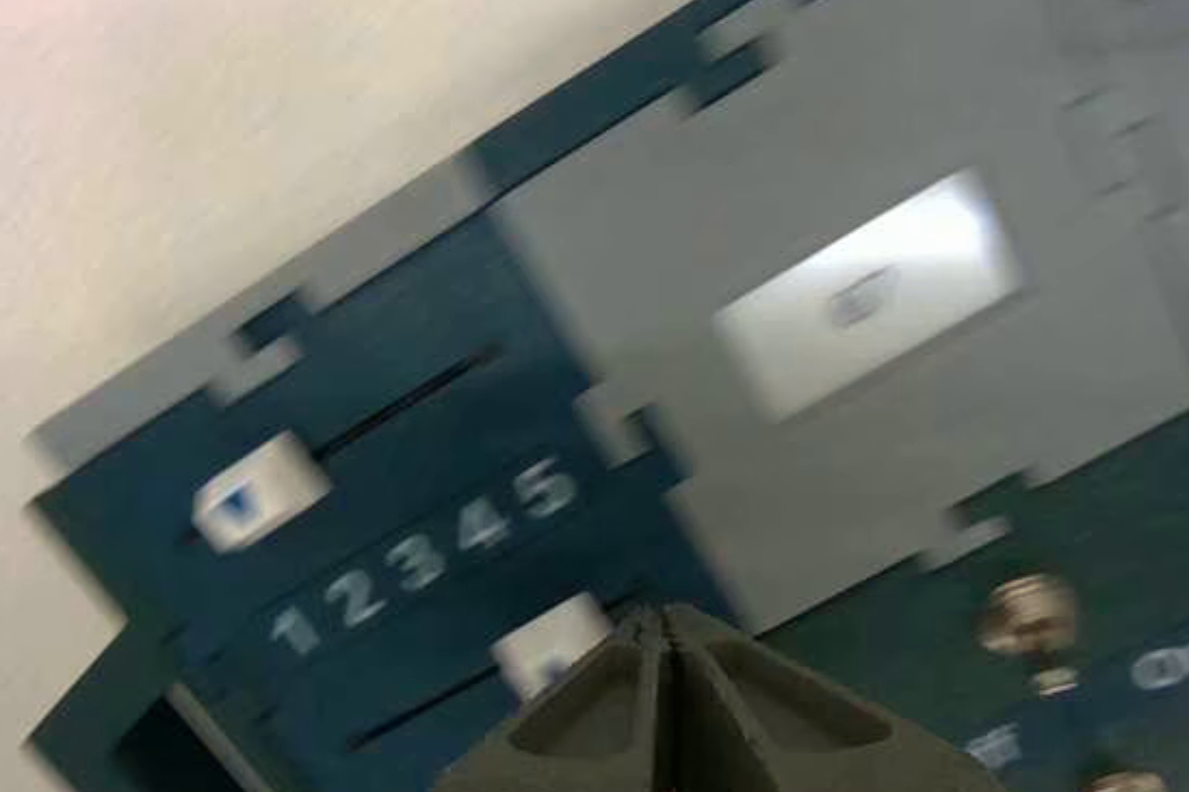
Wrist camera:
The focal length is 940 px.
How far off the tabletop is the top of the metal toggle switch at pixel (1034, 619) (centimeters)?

About 9.0 cm.

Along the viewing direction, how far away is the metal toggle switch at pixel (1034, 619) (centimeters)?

About 18.9 cm.

